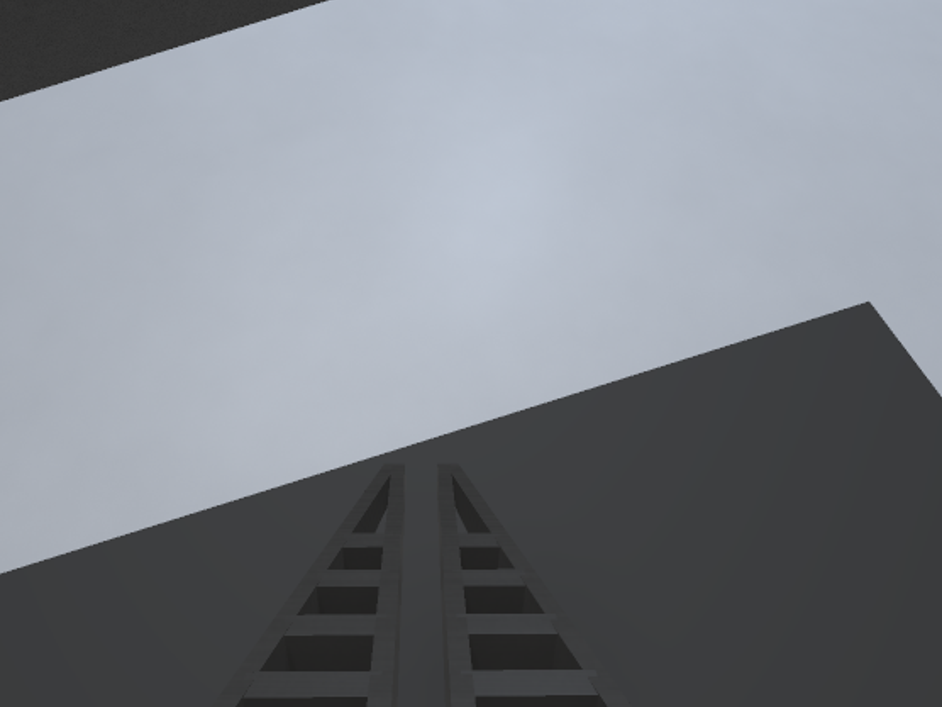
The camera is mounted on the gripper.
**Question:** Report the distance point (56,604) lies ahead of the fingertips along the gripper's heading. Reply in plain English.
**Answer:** 0.040 metres or so.

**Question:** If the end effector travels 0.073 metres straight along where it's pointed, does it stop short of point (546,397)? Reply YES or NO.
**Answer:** YES.

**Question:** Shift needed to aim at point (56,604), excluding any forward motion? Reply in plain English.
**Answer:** 0.133 metres left and 0.093 metres down.

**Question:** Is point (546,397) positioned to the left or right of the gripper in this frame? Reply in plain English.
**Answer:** Right, as far as I can tell.

